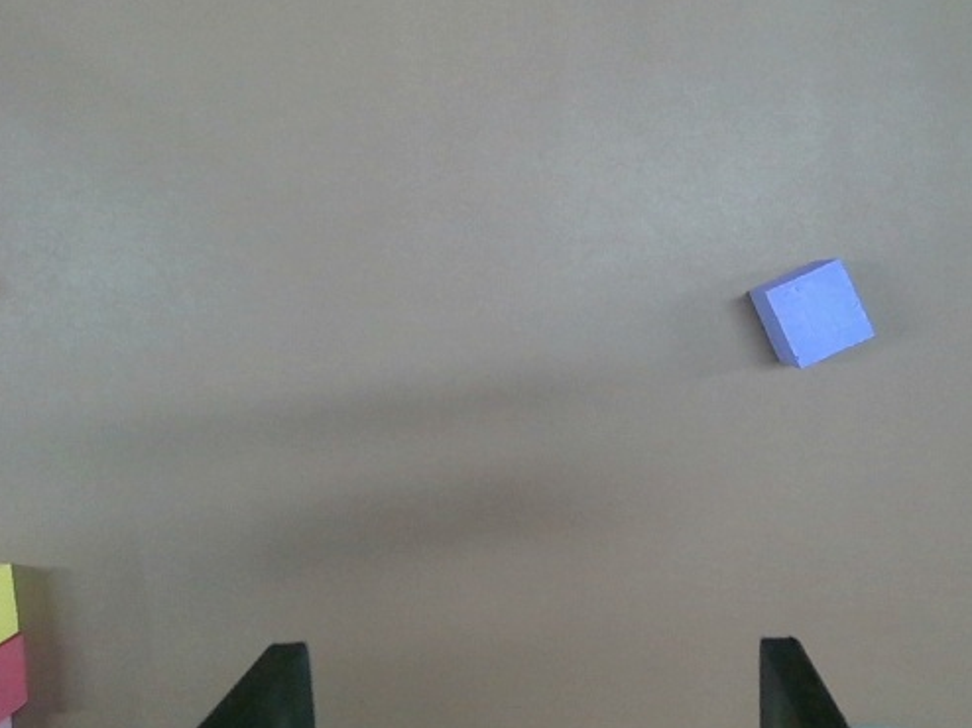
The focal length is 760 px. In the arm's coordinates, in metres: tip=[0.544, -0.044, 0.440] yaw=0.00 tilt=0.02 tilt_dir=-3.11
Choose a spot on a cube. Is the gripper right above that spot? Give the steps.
Cube: pixel (809, 309)
Spot straight below the gripper: (583, 382)
Gap right in the picture ≈ 0.163 m
Gap up in the picture ≈ 0.057 m
Picture right, in the arm's axes = (cos(yaw), sin(yaw)) = (cos(0.00), sin(0.00)) = (1.000, 0.000)
Picture up, in the arm's axes = (-sin(yaw), cos(yaw)) = (0.000, 1.000)
Move = gap right × picture right + gap up × picture up = 0.163 × (1.000, 0.000) + 0.057 × (0.000, 1.000) = (0.163, 0.057) m
Target = tip + move = (0.544, -0.044) + (0.163, 0.057) = (0.707, 0.013) m
Length of the move = √(0.163² + 0.057²) = 0.173 m
Lined up (within 0.02 m)? 0.173 ≥ 0.02, so no
